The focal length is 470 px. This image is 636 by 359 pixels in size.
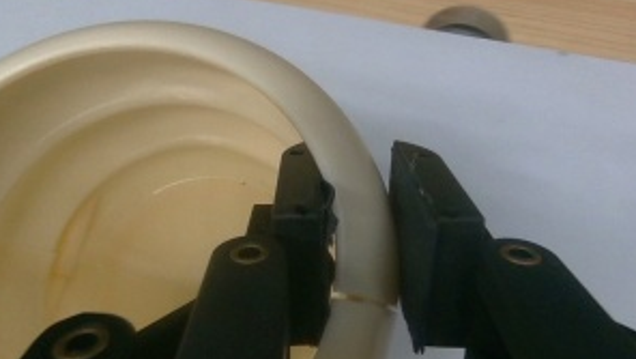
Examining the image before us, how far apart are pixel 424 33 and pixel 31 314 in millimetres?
217

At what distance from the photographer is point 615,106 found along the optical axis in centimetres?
22.4

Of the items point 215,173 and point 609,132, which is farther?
point 609,132

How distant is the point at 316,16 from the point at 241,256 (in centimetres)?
21.7

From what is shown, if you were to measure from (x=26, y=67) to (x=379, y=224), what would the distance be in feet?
0.297

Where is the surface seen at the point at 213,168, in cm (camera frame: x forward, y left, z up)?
(16.1, 3.6, 0.4)

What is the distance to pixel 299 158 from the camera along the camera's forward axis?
0.312ft

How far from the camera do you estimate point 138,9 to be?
275 millimetres

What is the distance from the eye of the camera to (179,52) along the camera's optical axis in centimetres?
10.2

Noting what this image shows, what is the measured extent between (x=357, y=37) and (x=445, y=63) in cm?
4.9

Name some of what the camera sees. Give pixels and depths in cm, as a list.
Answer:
- rim wall [362, 222]: 8.6 cm

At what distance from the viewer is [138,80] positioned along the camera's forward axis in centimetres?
12.3

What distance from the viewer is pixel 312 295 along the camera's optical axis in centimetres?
7.7

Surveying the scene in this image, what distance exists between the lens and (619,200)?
208mm

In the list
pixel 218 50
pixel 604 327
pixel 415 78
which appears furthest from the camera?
pixel 415 78

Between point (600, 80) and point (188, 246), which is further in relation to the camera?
point (600, 80)

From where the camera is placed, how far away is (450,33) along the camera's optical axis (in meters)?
0.248

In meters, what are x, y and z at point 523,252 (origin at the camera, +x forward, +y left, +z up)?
(0.070, -0.030, -0.011)
